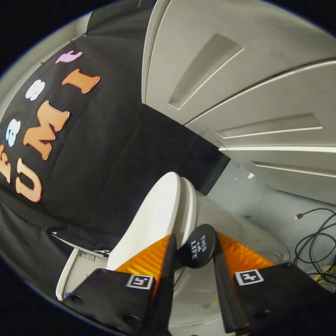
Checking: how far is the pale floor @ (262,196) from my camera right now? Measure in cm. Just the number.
49.5

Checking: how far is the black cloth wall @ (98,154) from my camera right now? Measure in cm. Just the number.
91.1

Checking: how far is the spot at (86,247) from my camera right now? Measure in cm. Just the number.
104.4

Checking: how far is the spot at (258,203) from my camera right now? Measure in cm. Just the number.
49.8

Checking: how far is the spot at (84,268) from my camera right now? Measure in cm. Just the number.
36.8

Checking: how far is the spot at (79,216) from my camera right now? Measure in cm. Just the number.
104.2

